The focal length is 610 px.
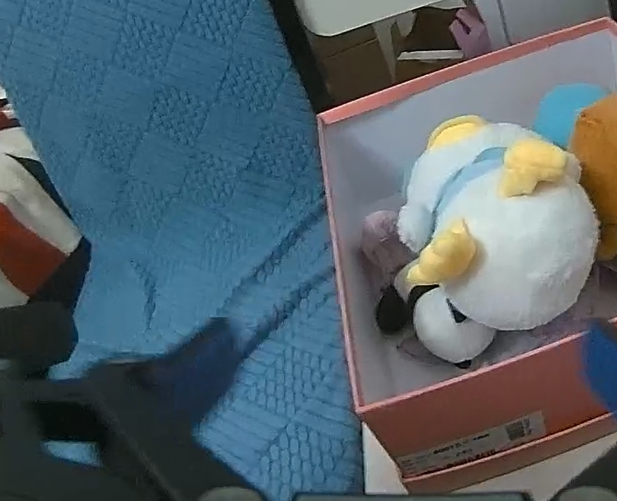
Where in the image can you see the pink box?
(567, 363)

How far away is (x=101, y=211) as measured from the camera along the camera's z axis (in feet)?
2.39

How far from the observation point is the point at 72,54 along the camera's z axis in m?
0.63

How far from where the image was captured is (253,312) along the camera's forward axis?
602mm

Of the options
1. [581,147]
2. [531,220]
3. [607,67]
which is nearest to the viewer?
[531,220]

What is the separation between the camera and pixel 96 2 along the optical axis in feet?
1.93

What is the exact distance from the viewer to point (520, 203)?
13.27 inches

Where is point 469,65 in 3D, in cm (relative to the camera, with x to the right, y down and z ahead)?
(15.3, -17.8, 55.5)

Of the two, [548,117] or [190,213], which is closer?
[548,117]

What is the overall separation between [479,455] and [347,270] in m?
0.17

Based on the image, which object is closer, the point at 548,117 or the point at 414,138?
the point at 548,117

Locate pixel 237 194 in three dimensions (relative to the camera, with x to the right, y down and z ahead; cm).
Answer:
(-8.1, -6.2, 68.6)

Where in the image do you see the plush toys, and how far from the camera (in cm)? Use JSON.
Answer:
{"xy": [501, 239], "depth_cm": 33.9}

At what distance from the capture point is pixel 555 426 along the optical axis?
0.34m

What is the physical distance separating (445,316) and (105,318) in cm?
43.7

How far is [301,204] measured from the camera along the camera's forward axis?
684 millimetres

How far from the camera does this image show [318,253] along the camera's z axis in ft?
2.05

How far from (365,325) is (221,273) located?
257 millimetres

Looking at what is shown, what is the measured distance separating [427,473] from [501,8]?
107.0 cm
